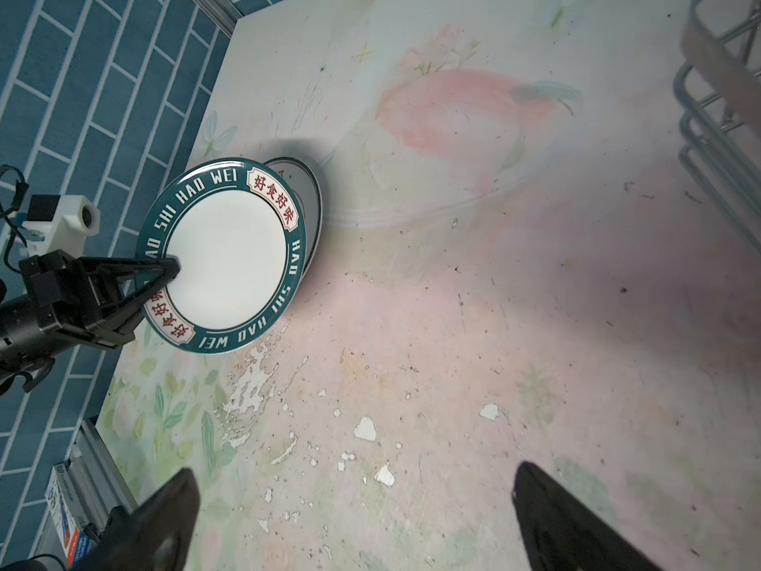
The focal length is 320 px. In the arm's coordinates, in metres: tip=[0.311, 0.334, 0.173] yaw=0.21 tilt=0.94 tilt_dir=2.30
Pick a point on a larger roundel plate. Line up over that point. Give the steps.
Larger roundel plate: at (225, 217)
Where the gripper would land: (479, 441)
Error right in the image ≈ -0.199 m
Error up in the image ≈ 0.189 m
Image right, in the arm's axes = (cos(yaw), sin(yaw)) = (cos(0.21), sin(0.21)) = (0.978, 0.208)
Image up, in the arm's axes = (-sin(yaw), cos(yaw)) = (-0.208, 0.978)
Move = error right · image right + error up · image up = -0.199 · (0.978, 0.208) + 0.189 · (-0.208, 0.978) = (-0.234, 0.143) m
Target = tip + move = (0.311, 0.334) + (-0.234, 0.143) = (0.077, 0.477) m
Distance to move = √((-0.234)² + 0.143²) = 0.274 m
Already lined up (within 0.02 m)? 0.274 ≥ 0.02, so no
